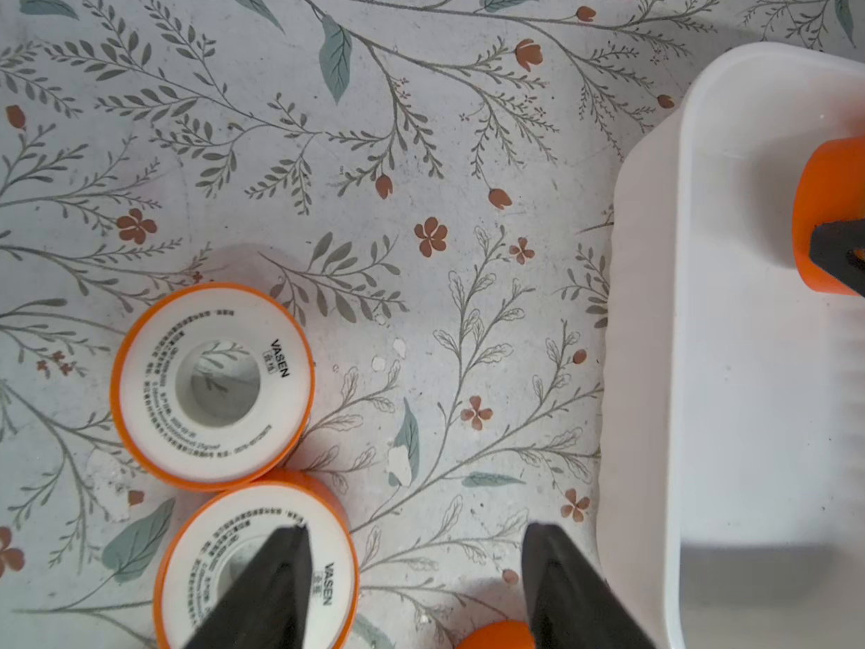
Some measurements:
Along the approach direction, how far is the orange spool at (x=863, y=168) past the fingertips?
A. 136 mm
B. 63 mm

A.

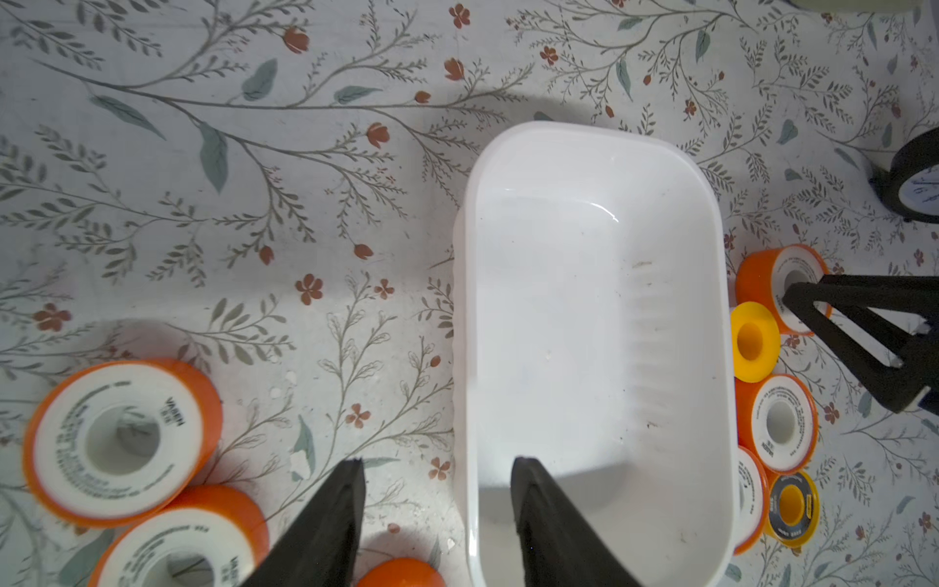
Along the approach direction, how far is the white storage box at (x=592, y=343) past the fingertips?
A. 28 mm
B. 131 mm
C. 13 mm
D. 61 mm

B.

